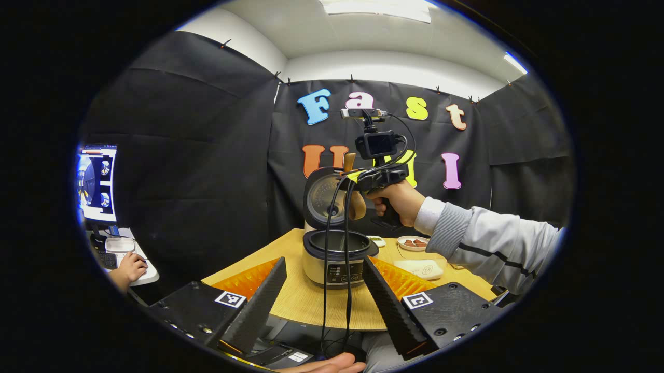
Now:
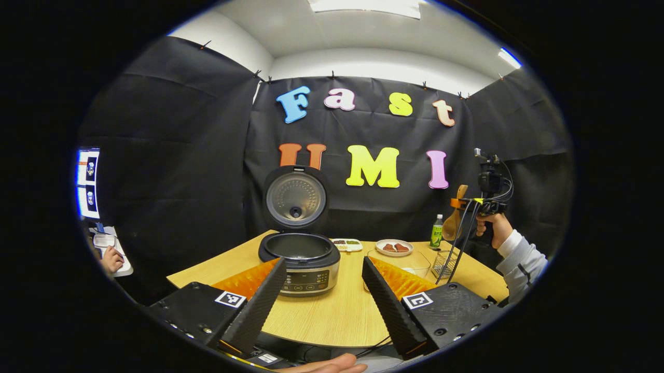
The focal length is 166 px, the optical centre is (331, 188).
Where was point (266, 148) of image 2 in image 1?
[290, 149]
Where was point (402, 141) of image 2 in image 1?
[419, 143]
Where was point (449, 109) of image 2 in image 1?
[461, 113]
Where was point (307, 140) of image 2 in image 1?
[330, 142]
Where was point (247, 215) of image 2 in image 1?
[270, 215]
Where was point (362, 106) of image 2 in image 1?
[381, 110]
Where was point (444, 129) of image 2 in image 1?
[457, 132]
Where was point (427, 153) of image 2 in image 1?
[442, 155]
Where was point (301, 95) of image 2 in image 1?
[322, 98]
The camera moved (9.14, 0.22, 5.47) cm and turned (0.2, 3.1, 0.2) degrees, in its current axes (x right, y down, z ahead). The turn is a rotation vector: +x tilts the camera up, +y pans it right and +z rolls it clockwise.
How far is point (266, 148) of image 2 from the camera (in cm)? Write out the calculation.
Same point in image 1: (290, 149)
Lens distortion: too large to triangulate
Estimated depth ≈ 103.4 cm
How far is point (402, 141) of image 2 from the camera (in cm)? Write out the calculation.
Same point in image 1: (419, 143)
Lens distortion: too large to triangulate
Estimated depth ≈ 99.4 cm
